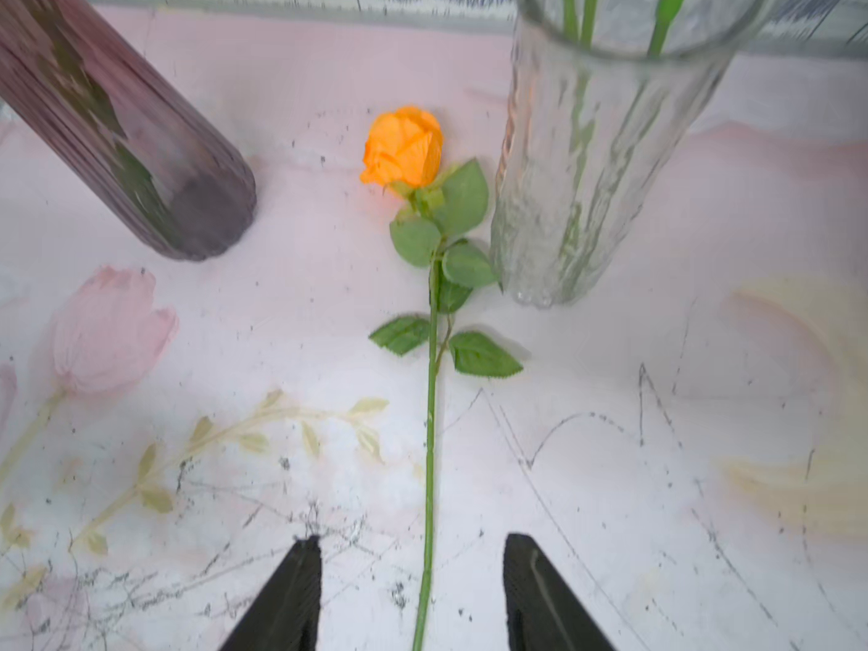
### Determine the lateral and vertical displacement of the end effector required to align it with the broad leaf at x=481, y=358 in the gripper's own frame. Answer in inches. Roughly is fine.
2 in right and 2 in down.

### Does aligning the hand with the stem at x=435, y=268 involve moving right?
yes

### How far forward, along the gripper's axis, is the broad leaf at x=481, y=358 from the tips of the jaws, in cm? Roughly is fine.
Approximately 18 cm.

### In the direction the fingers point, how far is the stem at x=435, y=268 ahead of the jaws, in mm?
Roughly 233 mm.

